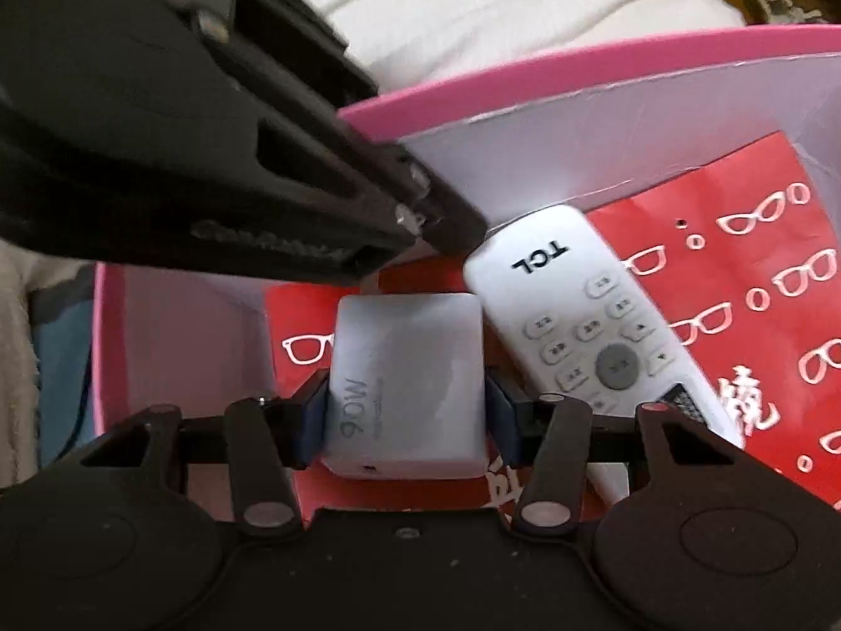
Width of the white charger block please. Measure in centimeters. Round it.
roughly 4cm

What's the depth to the white charger block? Measure in centimeters. Round it.
roughly 13cm

